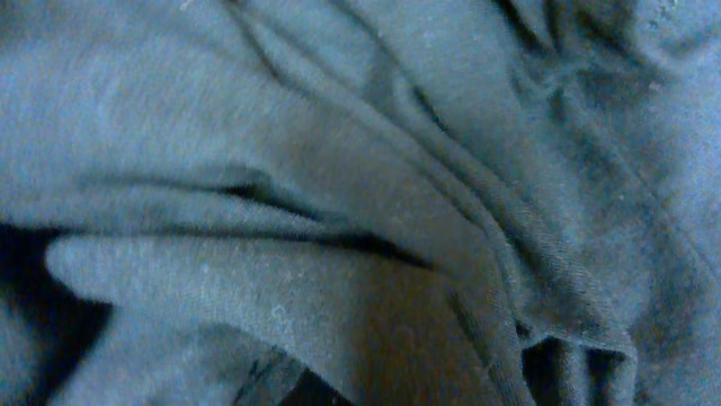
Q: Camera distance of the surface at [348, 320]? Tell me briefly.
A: Approximately 0.081 m.
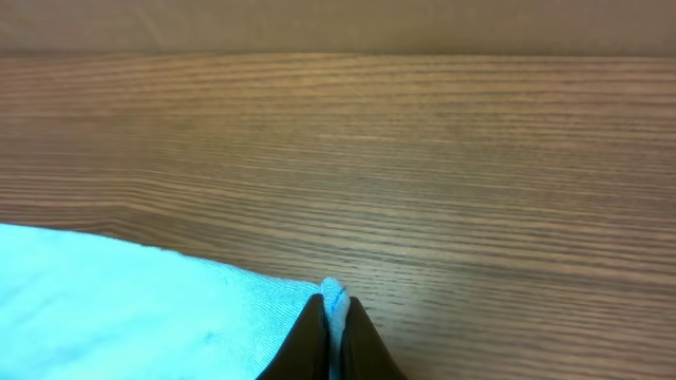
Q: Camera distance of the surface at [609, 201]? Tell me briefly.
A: Approximately 0.211 m.
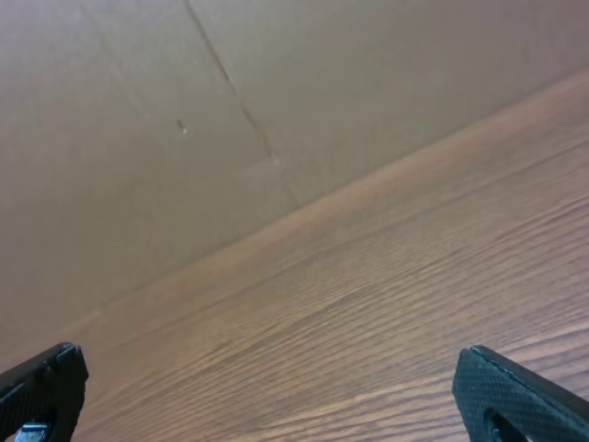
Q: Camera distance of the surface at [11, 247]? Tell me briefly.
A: Approximately 0.692 m.
